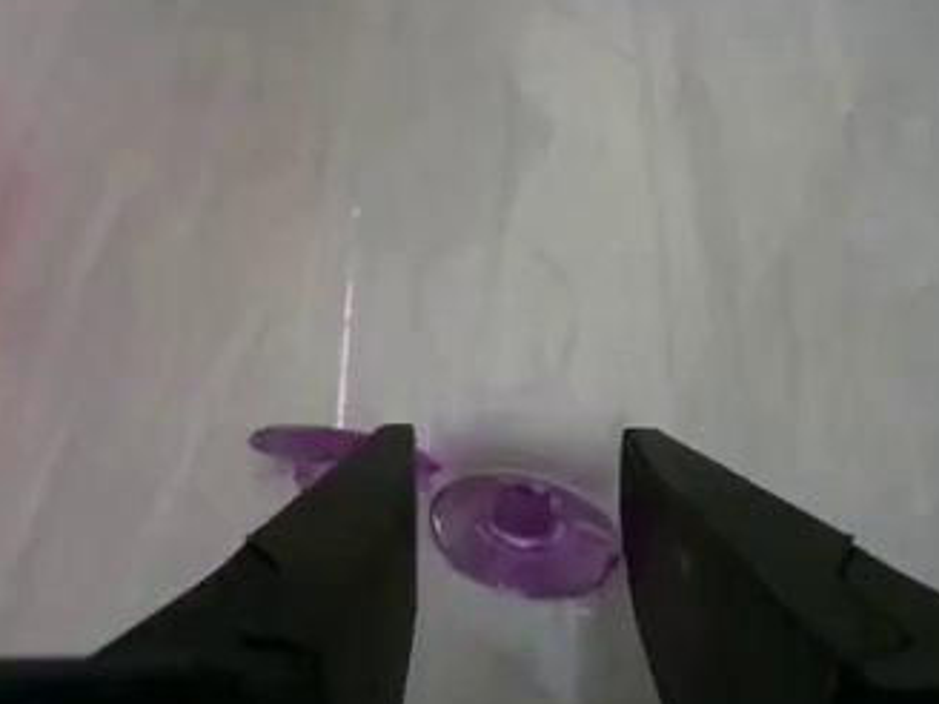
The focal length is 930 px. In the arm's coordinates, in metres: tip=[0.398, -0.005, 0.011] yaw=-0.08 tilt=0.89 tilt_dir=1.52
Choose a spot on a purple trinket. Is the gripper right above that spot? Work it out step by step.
Purple trinket: at (522, 533)
Where the gripper would land: (520, 501)
Offset right in the picture: about -0.001 m
Offset up in the picture: about -0.004 m
Picture right, in the arm's axes = (cos(yaw), sin(yaw)) = (cos(-0.08), sin(-0.08)) = (0.997, -0.080)
Picture up, in the arm's axes = (-sin(yaw), cos(yaw)) = (0.080, 0.997)
Move = offset right * picture right + offset up * picture up = -0.001 * (0.997, -0.080) + (-0.004) * (0.080, 0.997) = (-0.001, -0.004) m
Target = tip + move = (0.398, -0.005) + (-0.001, -0.004) = (0.397, -0.009) m
Distance to move = sqrt((-0.001)^2 + (-0.004)^2) = 0.004 m
Lined up (within 0.02 m)? 0.004 < 0.02, so yes
